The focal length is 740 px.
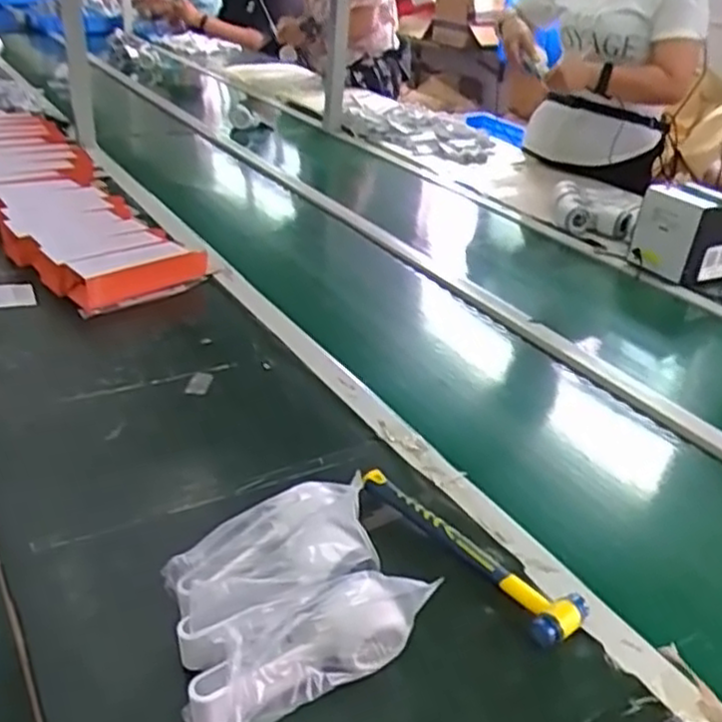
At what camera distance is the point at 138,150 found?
7.123ft

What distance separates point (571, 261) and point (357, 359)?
48.8cm

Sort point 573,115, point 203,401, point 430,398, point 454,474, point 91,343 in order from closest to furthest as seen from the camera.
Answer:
1. point 454,474
2. point 203,401
3. point 91,343
4. point 430,398
5. point 573,115

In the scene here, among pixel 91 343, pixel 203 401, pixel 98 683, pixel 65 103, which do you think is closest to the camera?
pixel 98 683

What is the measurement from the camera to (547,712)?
1.810 ft

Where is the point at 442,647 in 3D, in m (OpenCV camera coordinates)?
(0.065, 0.231, 0.596)

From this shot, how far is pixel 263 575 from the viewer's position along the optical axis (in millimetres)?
569

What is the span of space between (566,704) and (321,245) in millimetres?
1011

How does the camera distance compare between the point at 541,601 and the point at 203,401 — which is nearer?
the point at 541,601

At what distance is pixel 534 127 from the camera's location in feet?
6.502

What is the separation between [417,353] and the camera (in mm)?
1564

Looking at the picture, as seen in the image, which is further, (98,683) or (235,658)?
(98,683)

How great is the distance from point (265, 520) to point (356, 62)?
7.601 feet

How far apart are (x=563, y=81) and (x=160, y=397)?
138.6 cm

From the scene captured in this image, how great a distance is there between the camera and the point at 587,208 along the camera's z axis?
1.550m

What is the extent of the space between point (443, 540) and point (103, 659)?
30.7 centimetres

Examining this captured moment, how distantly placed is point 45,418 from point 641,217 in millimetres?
1027

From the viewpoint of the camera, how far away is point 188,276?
1.158 meters

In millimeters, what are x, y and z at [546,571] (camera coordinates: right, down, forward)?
(170, 193, 676)

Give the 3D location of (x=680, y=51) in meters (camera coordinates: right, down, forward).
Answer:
(0.736, -0.713, 1.705)

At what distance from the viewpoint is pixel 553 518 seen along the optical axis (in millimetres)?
1779

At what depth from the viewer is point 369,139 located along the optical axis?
6.830 ft
